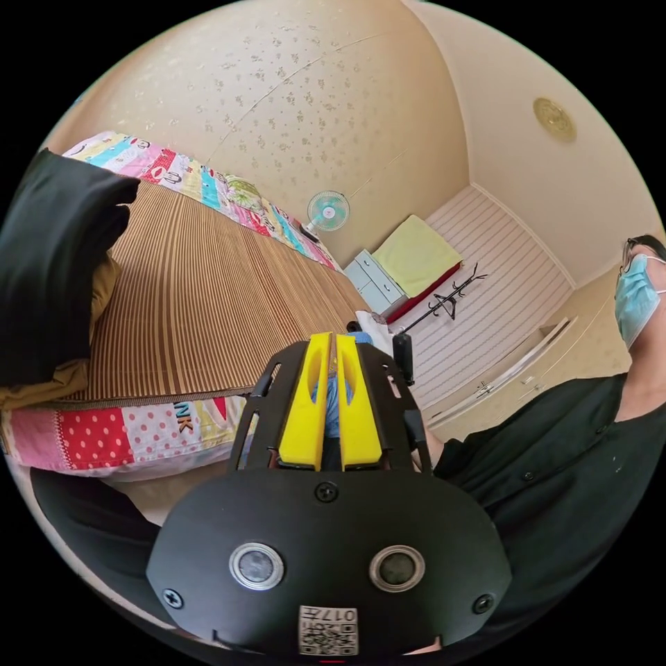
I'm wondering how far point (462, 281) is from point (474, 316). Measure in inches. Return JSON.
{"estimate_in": 28}

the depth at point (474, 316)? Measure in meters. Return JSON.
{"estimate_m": 3.15}

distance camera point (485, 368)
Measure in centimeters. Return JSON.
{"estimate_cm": 307}

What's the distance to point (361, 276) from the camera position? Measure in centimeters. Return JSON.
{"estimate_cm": 356}

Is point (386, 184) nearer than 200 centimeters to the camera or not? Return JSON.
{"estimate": false}

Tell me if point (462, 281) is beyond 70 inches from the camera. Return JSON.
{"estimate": true}

